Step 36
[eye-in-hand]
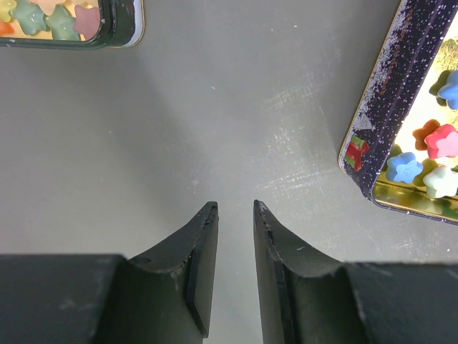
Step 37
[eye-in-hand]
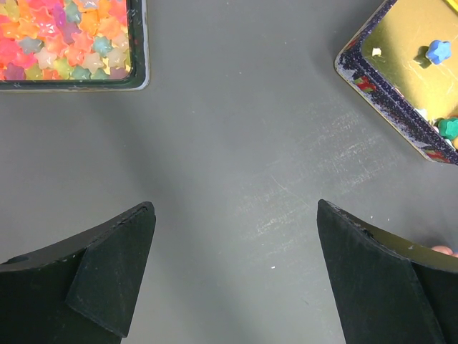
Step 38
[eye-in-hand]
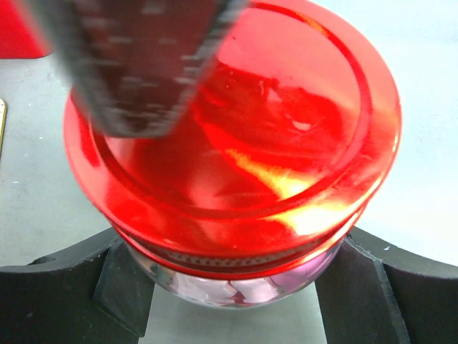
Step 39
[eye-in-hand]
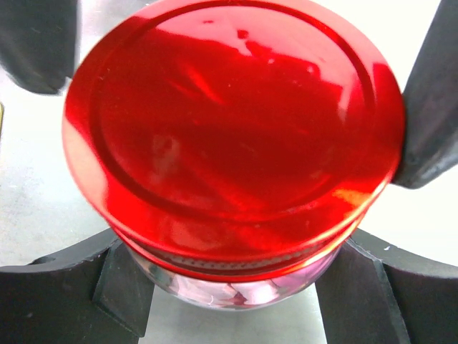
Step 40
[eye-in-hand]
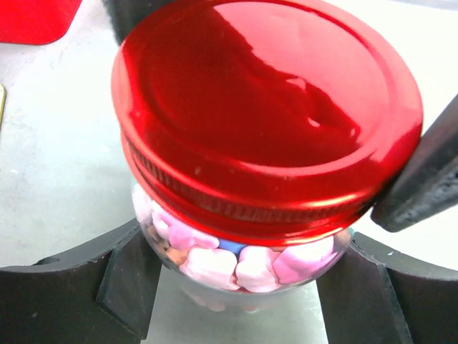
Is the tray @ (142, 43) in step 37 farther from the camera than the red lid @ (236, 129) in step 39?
Yes.
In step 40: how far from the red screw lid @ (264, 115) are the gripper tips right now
0.100 m.
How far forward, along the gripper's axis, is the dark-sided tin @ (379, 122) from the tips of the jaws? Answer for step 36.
0.045 m.
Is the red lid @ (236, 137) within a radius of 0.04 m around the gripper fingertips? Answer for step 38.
No.
